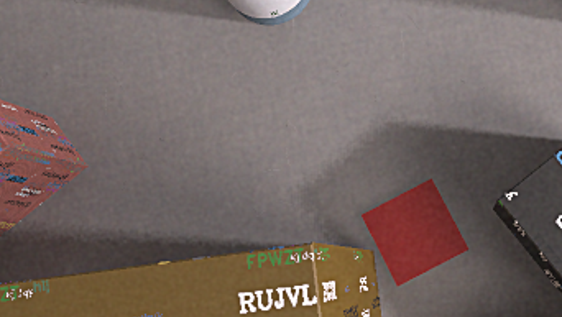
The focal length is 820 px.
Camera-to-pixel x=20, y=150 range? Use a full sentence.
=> Measured from the camera, pixel x=20, y=150 is 46.0 cm away.
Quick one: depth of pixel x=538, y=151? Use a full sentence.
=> Pixel x=538, y=151 sits 47.5 cm from the camera.
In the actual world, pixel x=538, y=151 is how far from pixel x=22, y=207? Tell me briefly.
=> Straight-line distance, pixel x=538, y=151 to pixel x=22, y=207: 31.2 cm.
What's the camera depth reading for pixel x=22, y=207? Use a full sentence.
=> Seen from the camera, pixel x=22, y=207 lies at a depth of 52.6 cm.
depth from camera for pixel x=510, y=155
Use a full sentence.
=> The scene depth at pixel x=510, y=155 is 47.9 cm.
